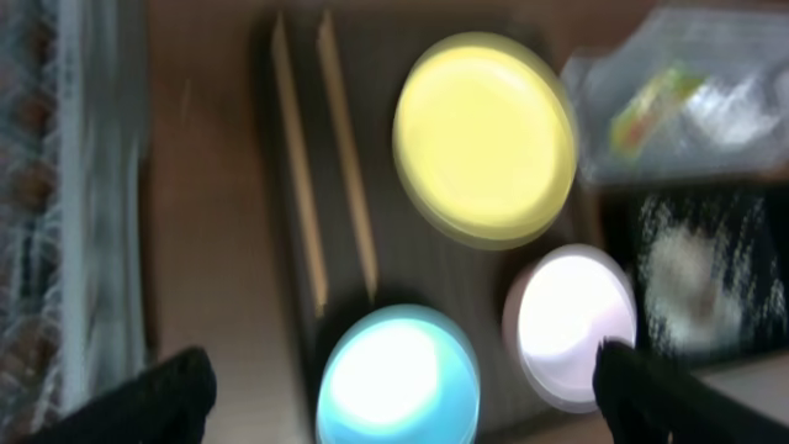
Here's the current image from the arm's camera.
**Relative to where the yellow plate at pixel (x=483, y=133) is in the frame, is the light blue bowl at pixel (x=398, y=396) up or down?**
down

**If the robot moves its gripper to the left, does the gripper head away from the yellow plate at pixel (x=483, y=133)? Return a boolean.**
True

